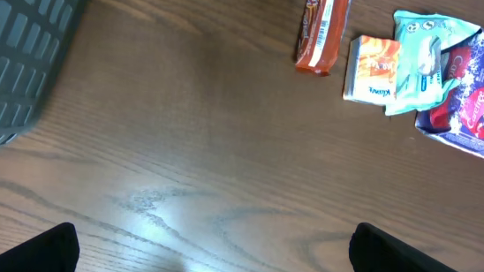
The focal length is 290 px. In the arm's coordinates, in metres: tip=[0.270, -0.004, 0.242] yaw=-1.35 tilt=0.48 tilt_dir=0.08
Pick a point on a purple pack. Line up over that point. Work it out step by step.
Purple pack: pixel (457, 123)
Going straight down, the gripper lands at: (197, 168)
Offset right in the image ≈ 0.287 m
Offset up in the image ≈ 0.056 m
Image right, in the arm's axes = (cos(yaw), sin(yaw)) = (cos(-1.35), sin(-1.35)) = (0.219, -0.976)
Image up, in the arm's axes = (-sin(yaw), cos(yaw)) = (0.976, 0.219)
Move = offset right × image right + offset up × image up = 0.287 × (0.219, -0.976) + 0.056 × (0.976, 0.219) = (0.118, -0.268) m
New position = tip + move = (0.270, -0.004) + (0.118, -0.268) = (0.388, -0.272) m
Length of the move = √(0.118² + (-0.268)²) = 0.293 m
Already lined up (within 0.02 m)? 0.293 ≥ 0.02, so no
